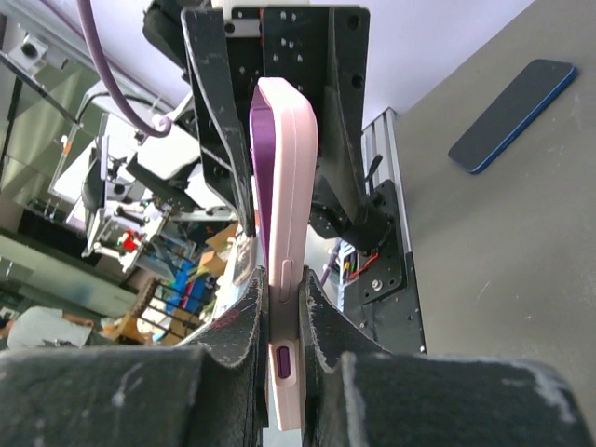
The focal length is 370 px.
Need depth of the spot at (510, 122) from the camera. A rough figure will do. -> 412 mm
What's the z-distance of the case at (291, 187) from the camera? A rough figure will do. -> 102 mm
What's the distance from my viewpoint to the spot at (252, 235)? A rough figure will do. -> 179 mm
In this picture, how far from the camera is the spot at (419, 240)? A rough figure will do. -> 449 mm
Less than 140 mm from the camera: is that where the spot at (220, 159) is? (Y/N) -> N
Between the spot at (238, 327) and the spot at (182, 176), which is further from where the shot was taken? -> the spot at (182, 176)
Find the real distance, not the image one, between the case at (291, 187) and the spot at (182, 176). A rough figure will do. -> 476 mm
The spot at (238, 327) is how far from the spot at (252, 235)? A rough figure will do. -> 94 mm
